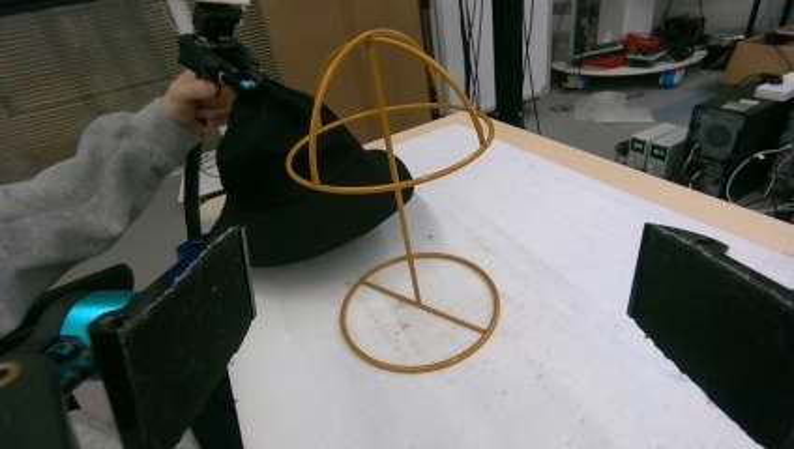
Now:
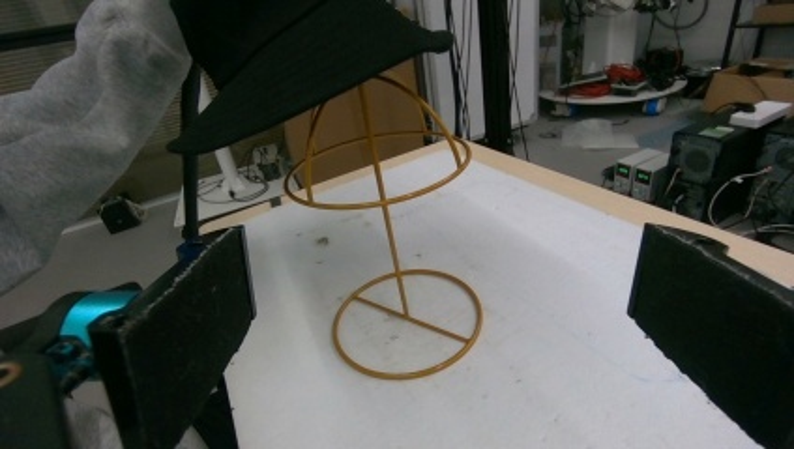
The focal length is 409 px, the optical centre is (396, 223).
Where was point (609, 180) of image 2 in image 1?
[622, 155]
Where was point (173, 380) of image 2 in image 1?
on the gripper
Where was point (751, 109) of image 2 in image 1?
[779, 81]
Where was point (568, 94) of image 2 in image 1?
[581, 65]
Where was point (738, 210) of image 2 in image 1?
[758, 187]
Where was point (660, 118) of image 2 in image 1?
[677, 91]
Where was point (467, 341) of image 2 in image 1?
[483, 332]
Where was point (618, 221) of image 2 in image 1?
[643, 202]
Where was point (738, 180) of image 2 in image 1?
[760, 156]
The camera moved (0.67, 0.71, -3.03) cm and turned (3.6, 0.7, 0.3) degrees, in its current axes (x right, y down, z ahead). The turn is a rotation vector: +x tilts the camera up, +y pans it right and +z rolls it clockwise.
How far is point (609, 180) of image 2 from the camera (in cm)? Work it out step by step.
Match in image 1: (622, 155)
Lens distortion: small
Without the rotation = (622, 155) rotated by (-3.6, -0.7, -0.3) degrees = (613, 180)
Parallax in x = 613 - 609 = 4 px, too small to triangulate
Depth ≈ 201.2 cm
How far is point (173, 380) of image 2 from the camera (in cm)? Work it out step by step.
Match in image 1: it moves with the camera, so can't triangulate
Depth ≈ 6.2 cm
